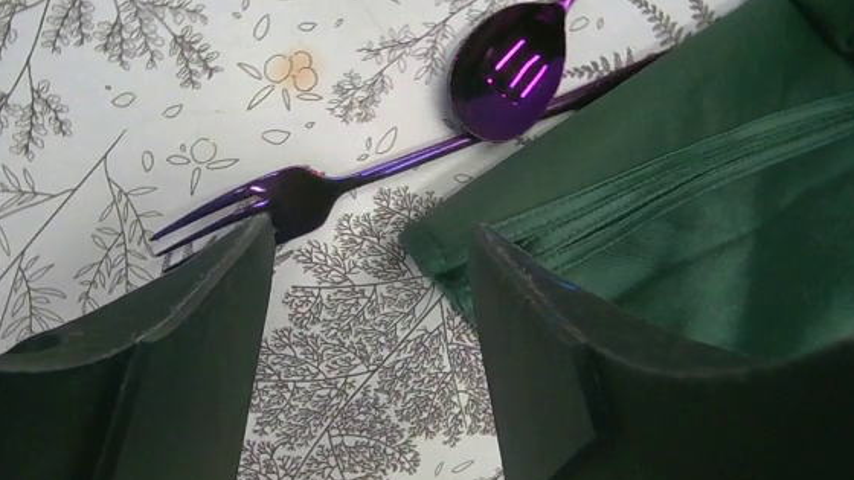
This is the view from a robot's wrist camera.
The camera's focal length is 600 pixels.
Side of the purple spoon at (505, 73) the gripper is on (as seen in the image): left
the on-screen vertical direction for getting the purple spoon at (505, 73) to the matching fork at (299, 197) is down
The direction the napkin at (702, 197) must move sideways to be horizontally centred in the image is left.
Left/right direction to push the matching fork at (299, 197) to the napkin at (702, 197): right.
